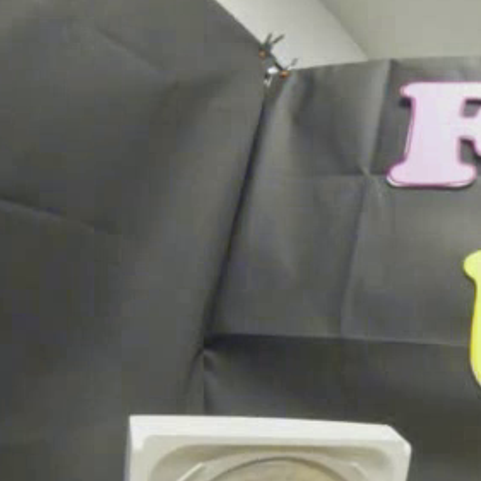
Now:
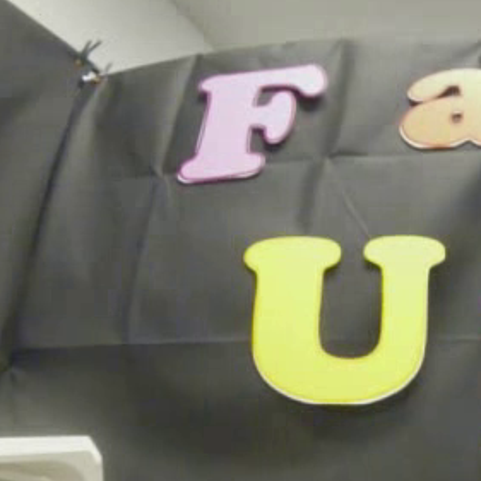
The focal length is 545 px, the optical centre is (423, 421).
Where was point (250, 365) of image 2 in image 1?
[467, 370]
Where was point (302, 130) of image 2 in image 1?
out of view
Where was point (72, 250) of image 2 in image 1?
[276, 241]
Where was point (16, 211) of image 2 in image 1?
[214, 196]
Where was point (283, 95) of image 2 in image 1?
out of view
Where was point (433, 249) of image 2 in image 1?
out of view
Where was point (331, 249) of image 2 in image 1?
out of view
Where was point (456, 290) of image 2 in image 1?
out of view
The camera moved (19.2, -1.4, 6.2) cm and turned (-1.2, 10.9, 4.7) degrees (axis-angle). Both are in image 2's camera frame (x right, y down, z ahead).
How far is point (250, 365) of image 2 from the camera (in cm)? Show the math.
Same point in image 1: (467, 370)
Lens distortion: too large to triangulate
Depth ≈ 94.0 cm
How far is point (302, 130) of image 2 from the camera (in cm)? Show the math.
Same point in image 1: out of view, so can't triangulate
Depth ≈ 97.1 cm
